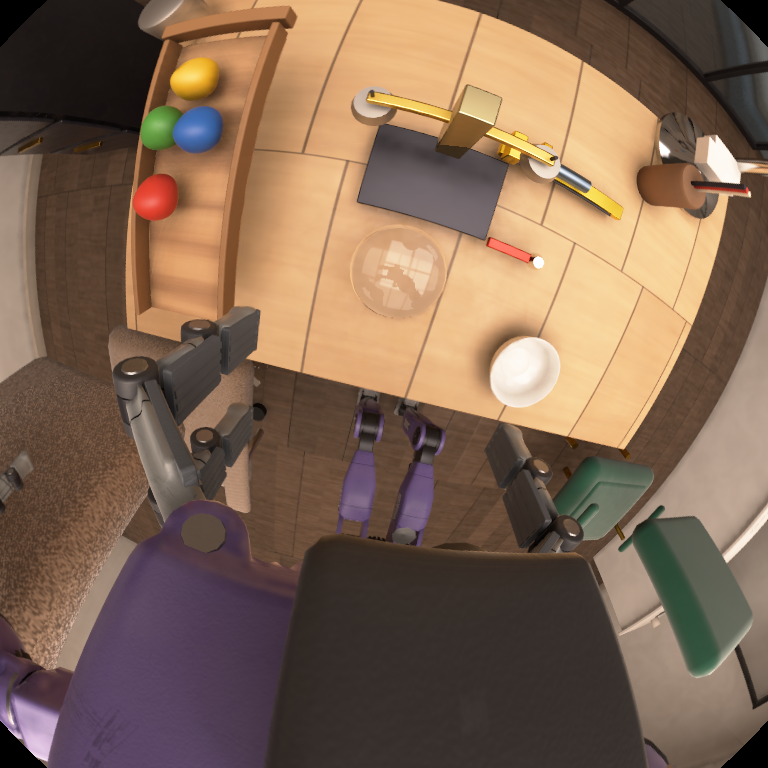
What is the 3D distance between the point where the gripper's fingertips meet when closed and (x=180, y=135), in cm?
28.6

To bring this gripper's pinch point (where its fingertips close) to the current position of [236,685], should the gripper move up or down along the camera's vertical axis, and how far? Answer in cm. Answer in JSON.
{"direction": "down", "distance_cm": 2.2}

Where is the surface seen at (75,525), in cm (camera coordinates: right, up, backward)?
(-39.1, -17.9, -21.7)

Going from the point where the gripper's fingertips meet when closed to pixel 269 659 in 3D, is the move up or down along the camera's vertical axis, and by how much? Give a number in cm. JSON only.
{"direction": "down", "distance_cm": 2.0}

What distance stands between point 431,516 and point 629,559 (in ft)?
7.145

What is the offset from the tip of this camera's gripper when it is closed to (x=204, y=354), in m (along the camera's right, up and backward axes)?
(-0.055, 0.022, 0.065)

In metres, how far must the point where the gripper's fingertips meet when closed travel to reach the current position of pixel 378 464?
1.606

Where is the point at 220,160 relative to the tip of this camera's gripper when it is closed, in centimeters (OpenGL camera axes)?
(-16.4, 24.1, -7.1)

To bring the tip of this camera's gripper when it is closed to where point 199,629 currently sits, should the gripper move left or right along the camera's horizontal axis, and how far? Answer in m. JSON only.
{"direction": "left", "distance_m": 0.020}

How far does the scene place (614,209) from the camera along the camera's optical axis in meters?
0.320

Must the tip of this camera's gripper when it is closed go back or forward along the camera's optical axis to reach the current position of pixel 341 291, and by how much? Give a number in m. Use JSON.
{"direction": "forward", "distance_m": 0.281}

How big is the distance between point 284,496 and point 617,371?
1.937 metres

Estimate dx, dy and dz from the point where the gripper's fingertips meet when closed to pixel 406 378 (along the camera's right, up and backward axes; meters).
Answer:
(0.040, 0.022, -0.348)

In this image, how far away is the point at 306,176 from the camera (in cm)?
35.3

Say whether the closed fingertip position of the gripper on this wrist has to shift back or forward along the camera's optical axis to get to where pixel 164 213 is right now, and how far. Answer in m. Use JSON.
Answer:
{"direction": "forward", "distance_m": 0.056}

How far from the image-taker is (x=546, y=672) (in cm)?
1.4

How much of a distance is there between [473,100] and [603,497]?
1436mm

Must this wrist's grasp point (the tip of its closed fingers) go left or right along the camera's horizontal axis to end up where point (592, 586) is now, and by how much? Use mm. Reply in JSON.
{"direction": "right", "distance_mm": 25}

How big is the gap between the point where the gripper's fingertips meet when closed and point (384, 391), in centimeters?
36.0

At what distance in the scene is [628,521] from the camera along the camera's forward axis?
6.962 ft
